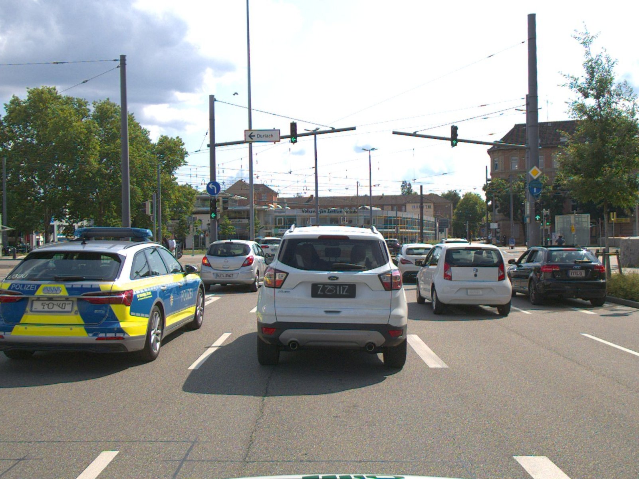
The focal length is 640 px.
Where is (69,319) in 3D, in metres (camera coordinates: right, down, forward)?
(-2.70, 0.82, 6.96)

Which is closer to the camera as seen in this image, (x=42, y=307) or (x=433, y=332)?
(x=42, y=307)

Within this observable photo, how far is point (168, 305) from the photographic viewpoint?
8659 millimetres

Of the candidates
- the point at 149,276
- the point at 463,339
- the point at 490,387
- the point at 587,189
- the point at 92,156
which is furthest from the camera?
the point at 92,156

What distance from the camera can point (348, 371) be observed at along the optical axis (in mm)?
7384

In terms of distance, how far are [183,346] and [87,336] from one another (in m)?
2.40

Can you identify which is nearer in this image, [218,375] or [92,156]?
[218,375]

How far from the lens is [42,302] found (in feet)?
22.9

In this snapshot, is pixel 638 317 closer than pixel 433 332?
No

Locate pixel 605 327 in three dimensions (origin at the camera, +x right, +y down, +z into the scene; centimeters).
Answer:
(513, 150, 1158)

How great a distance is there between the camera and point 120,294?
23.9 feet

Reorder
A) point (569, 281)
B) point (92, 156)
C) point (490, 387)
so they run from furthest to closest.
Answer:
1. point (92, 156)
2. point (569, 281)
3. point (490, 387)

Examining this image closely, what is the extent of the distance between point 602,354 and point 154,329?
6.05 metres

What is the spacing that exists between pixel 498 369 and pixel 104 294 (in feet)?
15.2

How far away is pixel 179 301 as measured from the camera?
9.26 meters

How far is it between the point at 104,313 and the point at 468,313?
28.3 ft

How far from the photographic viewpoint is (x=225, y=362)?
315 inches

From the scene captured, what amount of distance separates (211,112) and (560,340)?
1997 cm

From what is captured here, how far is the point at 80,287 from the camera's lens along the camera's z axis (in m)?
6.96

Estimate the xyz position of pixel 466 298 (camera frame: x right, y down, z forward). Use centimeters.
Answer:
(299, 114, 1312)

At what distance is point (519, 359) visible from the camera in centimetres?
849

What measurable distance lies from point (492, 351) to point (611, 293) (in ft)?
24.7

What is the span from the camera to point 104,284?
7046 millimetres
